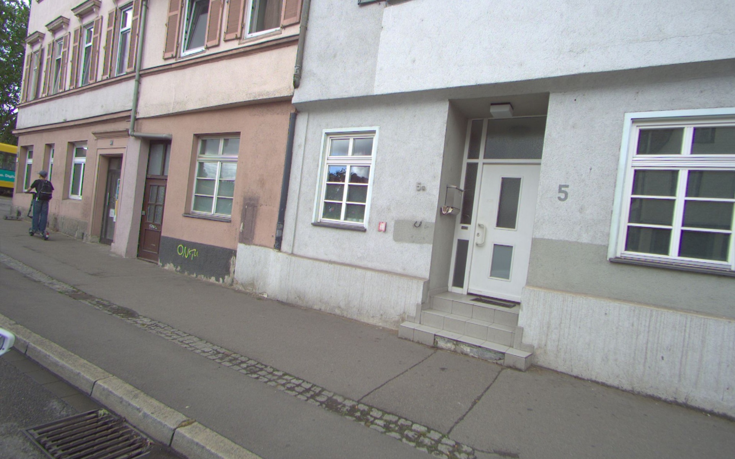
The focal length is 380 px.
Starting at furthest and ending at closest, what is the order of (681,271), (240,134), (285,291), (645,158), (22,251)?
(22,251) > (240,134) > (285,291) > (645,158) > (681,271)

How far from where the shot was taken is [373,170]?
629cm

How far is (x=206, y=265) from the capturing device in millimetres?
8204

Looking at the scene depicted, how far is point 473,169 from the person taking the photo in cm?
727

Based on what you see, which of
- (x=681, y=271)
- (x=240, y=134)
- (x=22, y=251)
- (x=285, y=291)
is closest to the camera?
(x=681, y=271)

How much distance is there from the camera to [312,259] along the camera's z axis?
6.80 metres

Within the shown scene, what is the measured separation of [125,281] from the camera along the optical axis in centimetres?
723

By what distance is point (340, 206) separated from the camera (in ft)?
22.7

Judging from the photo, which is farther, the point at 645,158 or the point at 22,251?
the point at 22,251

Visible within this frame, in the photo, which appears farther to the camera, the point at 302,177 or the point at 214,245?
the point at 214,245

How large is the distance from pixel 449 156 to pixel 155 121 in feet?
25.4

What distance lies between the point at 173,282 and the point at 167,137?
3.56m

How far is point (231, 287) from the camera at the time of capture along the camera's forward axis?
25.4 ft

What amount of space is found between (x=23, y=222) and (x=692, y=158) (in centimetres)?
1896

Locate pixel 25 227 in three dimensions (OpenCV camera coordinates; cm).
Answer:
(-1167, -41, 1284)

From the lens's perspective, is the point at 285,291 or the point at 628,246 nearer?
the point at 628,246

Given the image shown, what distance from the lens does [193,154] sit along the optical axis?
873cm

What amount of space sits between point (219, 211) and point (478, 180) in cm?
560

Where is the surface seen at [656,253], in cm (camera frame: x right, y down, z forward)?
(323, 15, 425)

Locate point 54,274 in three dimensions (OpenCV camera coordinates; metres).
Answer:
(-5.78, 0.62, 6.93)

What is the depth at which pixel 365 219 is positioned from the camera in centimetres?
640

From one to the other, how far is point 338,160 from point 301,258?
6.02ft

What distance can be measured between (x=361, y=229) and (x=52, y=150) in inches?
557
